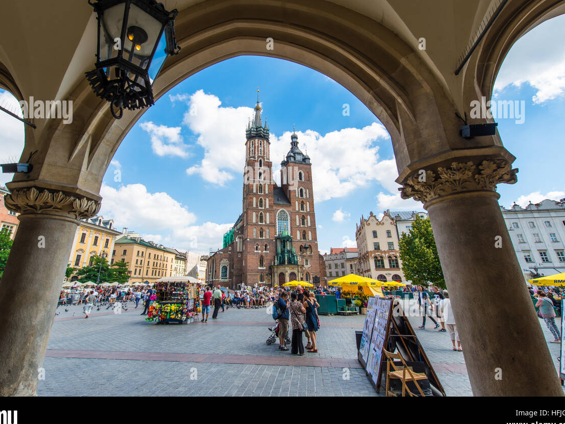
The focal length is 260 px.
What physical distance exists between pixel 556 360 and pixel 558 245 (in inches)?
1896

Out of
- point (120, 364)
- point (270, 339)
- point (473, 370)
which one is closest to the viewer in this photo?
point (473, 370)

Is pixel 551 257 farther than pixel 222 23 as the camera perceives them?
Yes

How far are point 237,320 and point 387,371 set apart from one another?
11.7 m

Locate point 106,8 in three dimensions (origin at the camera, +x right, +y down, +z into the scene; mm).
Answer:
(-1561, -1800, 2148)

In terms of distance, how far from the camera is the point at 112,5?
212 centimetres

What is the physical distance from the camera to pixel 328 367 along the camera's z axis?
6.18 metres

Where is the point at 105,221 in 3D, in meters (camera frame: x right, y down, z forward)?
(-41.53, 2.16, 59.25)

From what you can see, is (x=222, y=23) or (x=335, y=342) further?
(x=335, y=342)

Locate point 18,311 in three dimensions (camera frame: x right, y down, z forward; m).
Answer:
(-3.19, 1.18, 3.04)

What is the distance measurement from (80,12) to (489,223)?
6.05m

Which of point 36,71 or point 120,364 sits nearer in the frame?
point 36,71

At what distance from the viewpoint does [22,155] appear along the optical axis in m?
3.67

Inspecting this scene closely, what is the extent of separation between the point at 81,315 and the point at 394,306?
20.3m

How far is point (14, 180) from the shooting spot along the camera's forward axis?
3.49 m

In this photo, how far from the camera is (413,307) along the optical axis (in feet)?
57.4

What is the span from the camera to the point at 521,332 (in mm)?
2587

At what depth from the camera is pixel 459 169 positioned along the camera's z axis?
9.89 feet

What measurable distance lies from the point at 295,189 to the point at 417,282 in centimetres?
3522

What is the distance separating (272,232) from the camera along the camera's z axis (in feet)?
175

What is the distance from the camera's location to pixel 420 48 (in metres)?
3.57

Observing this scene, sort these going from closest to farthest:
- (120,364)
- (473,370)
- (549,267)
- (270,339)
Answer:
1. (473,370)
2. (120,364)
3. (270,339)
4. (549,267)

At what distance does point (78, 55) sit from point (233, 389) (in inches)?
237
